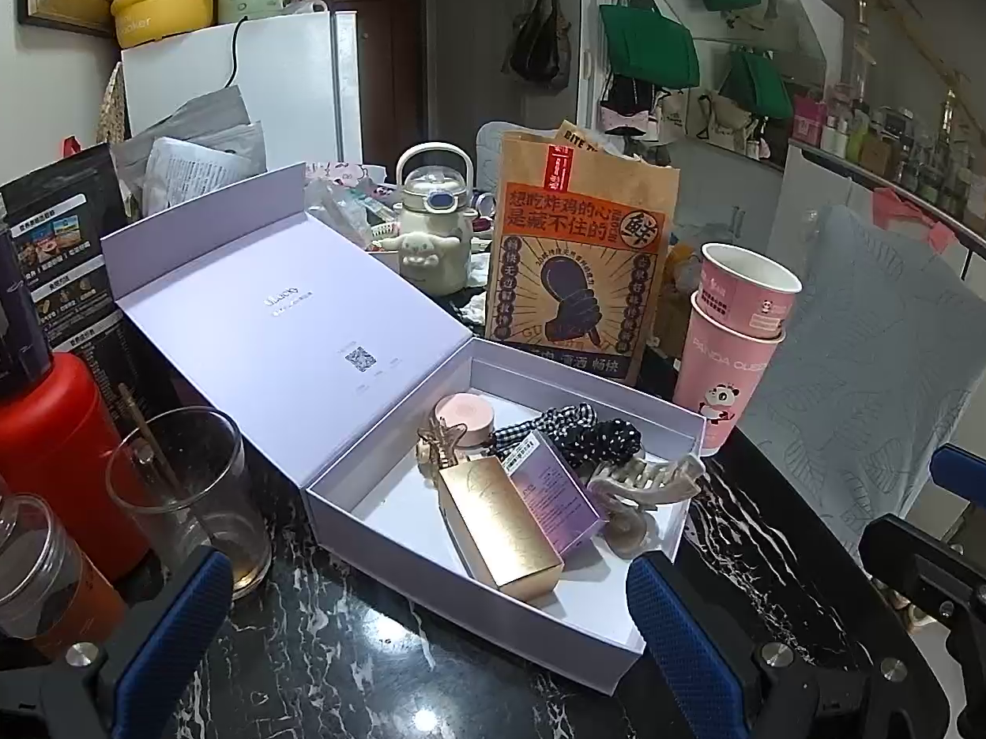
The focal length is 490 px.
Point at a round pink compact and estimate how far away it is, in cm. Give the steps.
Location: (460, 409)
Endpoints: (450, 395), (487, 441)
Span in pixels = sqrt((487 - 450)**2 + (441 - 395)**2) = 59 px
Physical span ~ 5.3 cm
Depth = focal length * physical span / span in pixels = 490 * 5.3 / 59 = 44.0 cm
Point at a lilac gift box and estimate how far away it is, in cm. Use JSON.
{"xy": [329, 359], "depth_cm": 36.5}
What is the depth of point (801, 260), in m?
1.255
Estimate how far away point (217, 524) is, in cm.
25.1
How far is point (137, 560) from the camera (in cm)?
30.8
